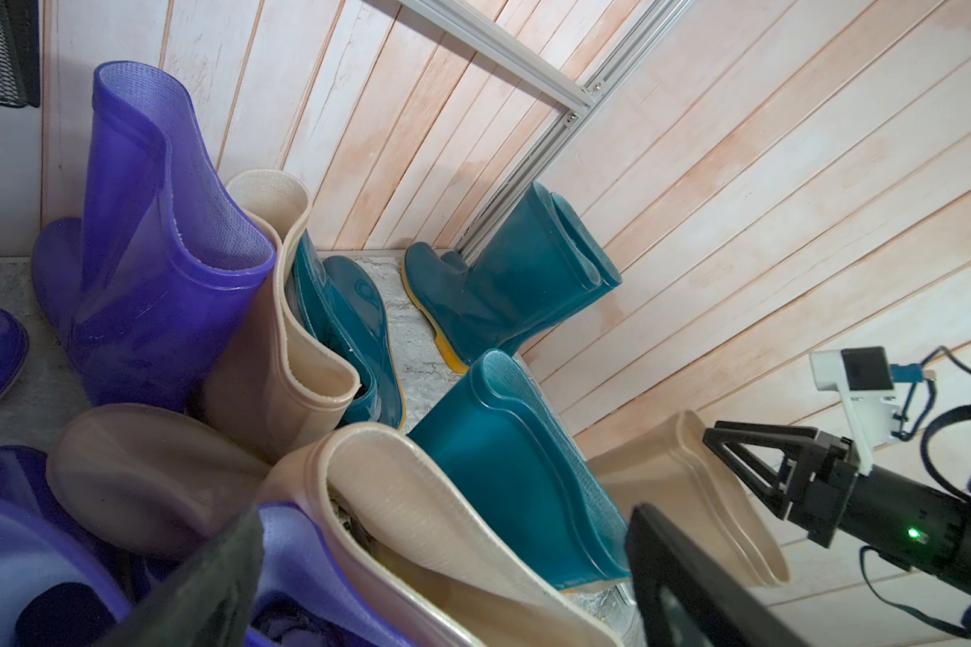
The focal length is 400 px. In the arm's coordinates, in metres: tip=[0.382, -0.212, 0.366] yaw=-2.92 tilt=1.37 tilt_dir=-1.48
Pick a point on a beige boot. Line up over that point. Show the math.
Beige boot: pixel (281, 387)
Where the gripper would land: (359, 581)
Offset right in the picture ≈ -0.034 m
Offset up in the picture ≈ 0.091 m
Picture right, in the arm's axes = (cos(yaw), sin(yaw)) = (cos(-2.92), sin(-2.92)) = (-0.976, -0.220)
Picture up, in the arm's axes = (-sin(yaw), cos(yaw)) = (0.220, -0.976)
Move = offset right × picture right + offset up × picture up = -0.034 × (-0.976, -0.220) + 0.091 × (0.220, -0.976) = (0.053, -0.081) m
New position = tip + move = (0.382, -0.212) + (0.053, -0.081) = (0.435, -0.293) m
Distance to move = √(0.053² + (-0.081)²) = 0.097 m
Lined up before moving (within 0.02 m)? 0.097 ≥ 0.02, so no
